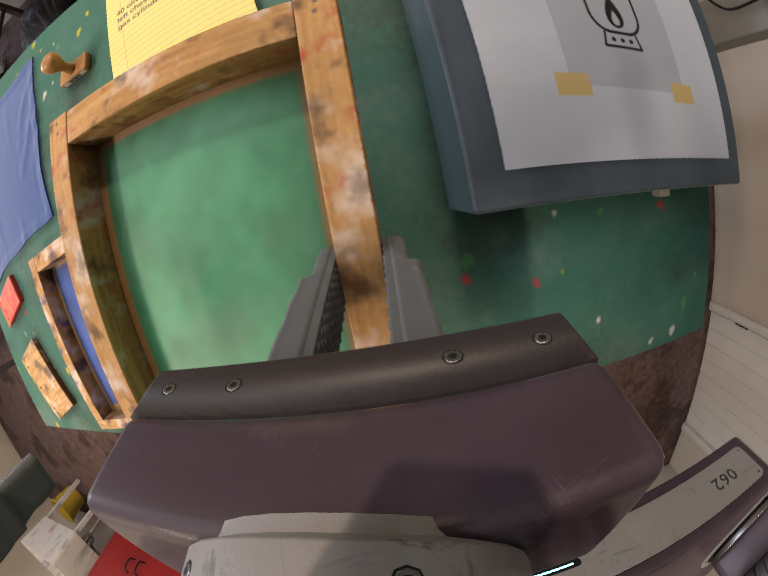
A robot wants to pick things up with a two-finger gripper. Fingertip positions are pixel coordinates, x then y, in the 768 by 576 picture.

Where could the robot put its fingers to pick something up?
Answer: [[45, 77], [74, 50]]

